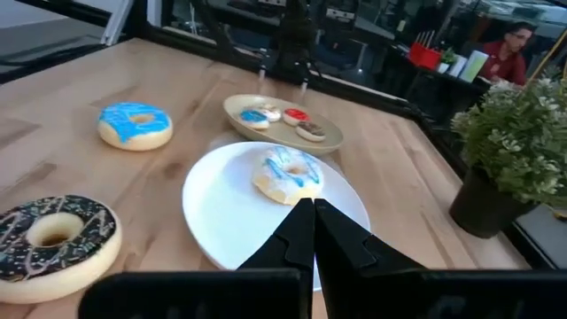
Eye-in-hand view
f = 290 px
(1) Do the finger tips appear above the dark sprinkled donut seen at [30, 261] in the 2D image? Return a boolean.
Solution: True
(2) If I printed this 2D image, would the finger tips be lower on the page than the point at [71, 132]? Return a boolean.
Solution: True
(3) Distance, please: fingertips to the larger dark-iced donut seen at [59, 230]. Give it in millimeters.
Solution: Around 200 millimeters
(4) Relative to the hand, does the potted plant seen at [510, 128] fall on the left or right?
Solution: Right
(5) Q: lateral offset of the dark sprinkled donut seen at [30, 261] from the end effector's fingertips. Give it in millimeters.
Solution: 170 millimeters to the left
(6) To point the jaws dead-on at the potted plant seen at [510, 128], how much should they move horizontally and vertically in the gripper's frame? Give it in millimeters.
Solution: 242 millimeters to the right; 25 millimeters down
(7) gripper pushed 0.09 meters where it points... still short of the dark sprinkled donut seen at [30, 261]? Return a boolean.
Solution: False
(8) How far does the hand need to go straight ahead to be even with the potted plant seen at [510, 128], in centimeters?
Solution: Around 22.3 centimeters
